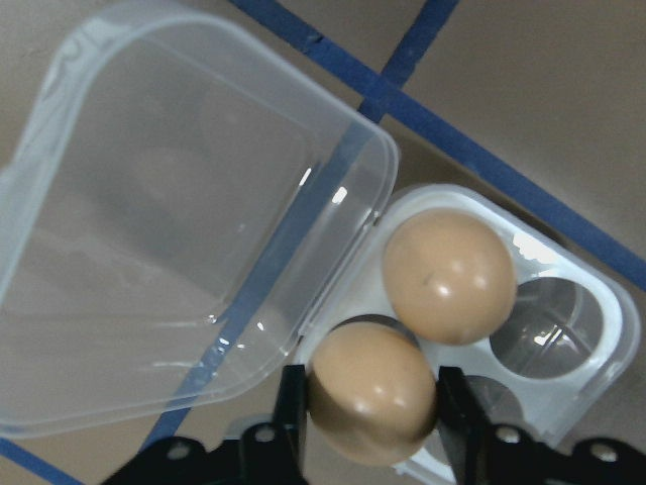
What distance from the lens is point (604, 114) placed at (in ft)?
0.587

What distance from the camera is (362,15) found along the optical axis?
0.570ft

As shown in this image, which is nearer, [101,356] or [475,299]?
[475,299]

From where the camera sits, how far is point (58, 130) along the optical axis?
168 mm

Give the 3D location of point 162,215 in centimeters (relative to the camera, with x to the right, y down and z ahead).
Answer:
(-6.4, -1.1, 18.2)

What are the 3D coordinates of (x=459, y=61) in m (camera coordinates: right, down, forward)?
(0.050, -0.069, 0.176)

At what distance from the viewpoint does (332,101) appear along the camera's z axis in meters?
0.181

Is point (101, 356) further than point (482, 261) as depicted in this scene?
Yes

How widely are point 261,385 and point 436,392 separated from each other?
0.093 metres

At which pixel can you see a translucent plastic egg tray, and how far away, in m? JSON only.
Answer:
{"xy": [585, 334], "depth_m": 0.179}

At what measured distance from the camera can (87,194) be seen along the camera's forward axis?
17.5cm

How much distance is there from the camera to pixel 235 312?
20.2 cm

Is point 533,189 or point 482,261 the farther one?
point 533,189

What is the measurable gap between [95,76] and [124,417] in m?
0.150

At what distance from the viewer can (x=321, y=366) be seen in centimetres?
15.1

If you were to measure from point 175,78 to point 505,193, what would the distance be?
0.133 metres

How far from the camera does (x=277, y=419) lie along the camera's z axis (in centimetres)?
11.8

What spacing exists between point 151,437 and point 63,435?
0.044 metres
